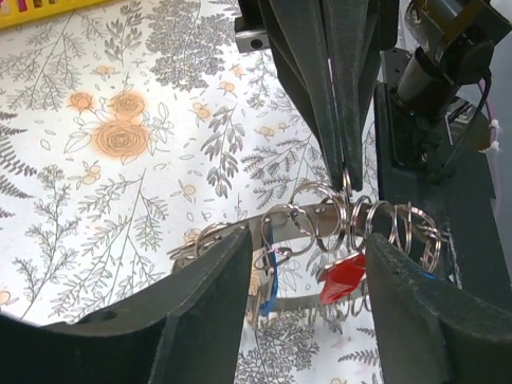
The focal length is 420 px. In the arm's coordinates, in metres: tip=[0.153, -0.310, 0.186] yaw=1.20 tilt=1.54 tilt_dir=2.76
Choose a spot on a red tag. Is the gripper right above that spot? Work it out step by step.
Red tag: pixel (344, 278)
Going straight down, the gripper lands at: (247, 366)
Error right in the picture ≈ 0.027 m
Error up in the picture ≈ 0.006 m
Picture right, in the arm's axes = (cos(yaw), sin(yaw)) = (cos(1.20), sin(1.20)) = (0.362, 0.932)
Picture up, in the arm's axes = (-sin(yaw), cos(yaw)) = (-0.932, 0.362)
Move = error right · picture right + error up · picture up = 0.027 · (0.362, 0.932) + 0.006 · (-0.932, 0.362) = (0.004, 0.027) m
Target = tip + move = (0.153, -0.310) + (0.004, 0.027) = (0.157, -0.283) m
Distance to move = √(0.004² + 0.027²) = 0.027 m
Lined up (within 0.02 m)? 0.027 ≥ 0.02, so no
